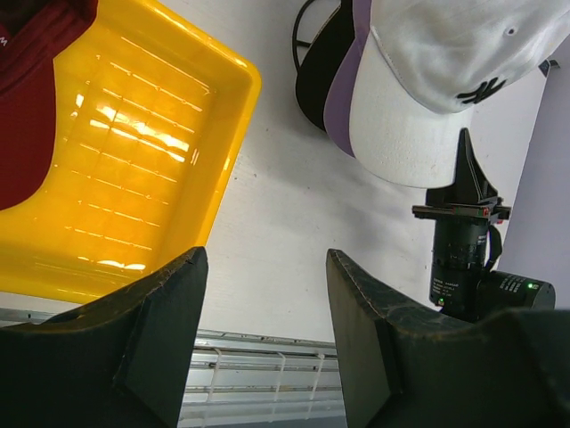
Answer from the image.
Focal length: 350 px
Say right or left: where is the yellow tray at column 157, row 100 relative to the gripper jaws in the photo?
left
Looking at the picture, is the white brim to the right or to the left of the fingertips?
right
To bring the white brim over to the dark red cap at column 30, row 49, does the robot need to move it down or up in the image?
up
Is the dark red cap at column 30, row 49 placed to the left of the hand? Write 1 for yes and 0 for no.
1
